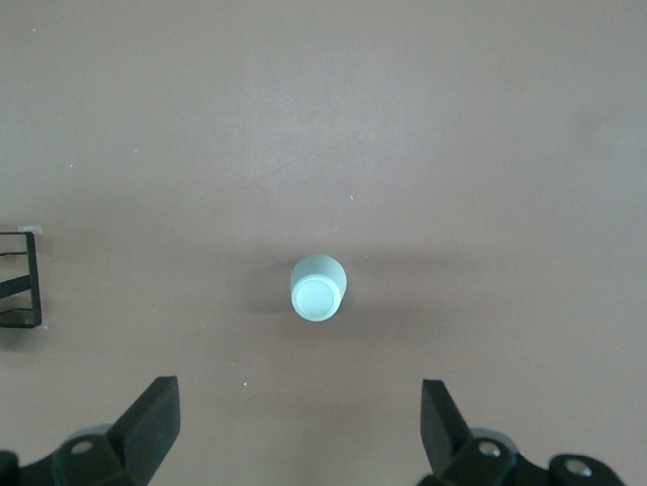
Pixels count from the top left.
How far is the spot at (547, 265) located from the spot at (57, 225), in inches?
I'd say 25.9 in.
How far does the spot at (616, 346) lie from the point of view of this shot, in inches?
Around 22.0 in.
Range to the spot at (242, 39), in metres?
0.514 m from the camera.
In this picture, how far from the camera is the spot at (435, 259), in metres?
Approximately 0.548 m.
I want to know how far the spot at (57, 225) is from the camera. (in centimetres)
About 55.3 cm.
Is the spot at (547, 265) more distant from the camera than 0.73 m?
No
